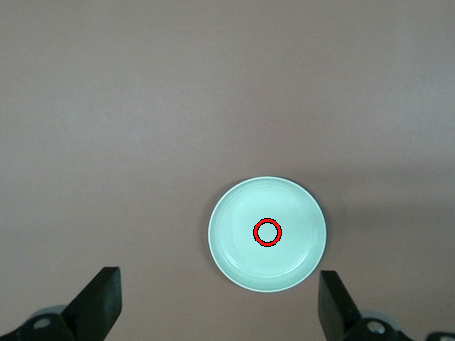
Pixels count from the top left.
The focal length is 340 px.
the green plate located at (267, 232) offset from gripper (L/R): 5.4 centimeters right
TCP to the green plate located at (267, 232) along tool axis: 41.9 centimeters
